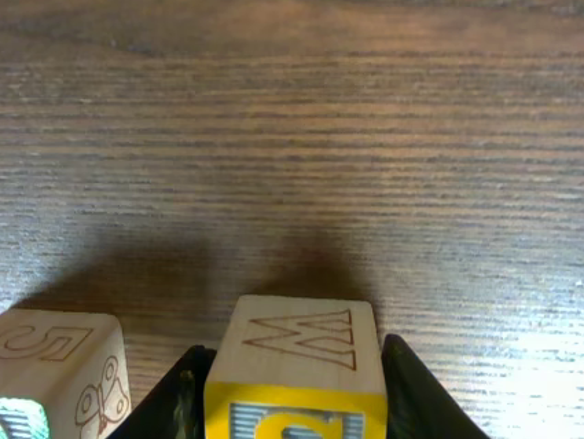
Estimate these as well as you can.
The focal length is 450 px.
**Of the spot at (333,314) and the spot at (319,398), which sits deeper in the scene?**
the spot at (333,314)

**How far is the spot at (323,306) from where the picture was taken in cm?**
about 9.6 cm

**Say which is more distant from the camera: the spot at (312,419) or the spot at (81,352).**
the spot at (81,352)

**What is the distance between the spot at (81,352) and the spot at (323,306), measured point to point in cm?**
about 5.2 cm

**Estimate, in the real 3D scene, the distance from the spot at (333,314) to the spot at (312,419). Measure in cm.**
about 2.5 cm

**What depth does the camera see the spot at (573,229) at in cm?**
about 9.2 cm

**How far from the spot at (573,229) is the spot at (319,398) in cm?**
about 6.3 cm

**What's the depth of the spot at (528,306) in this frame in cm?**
about 9.7 cm

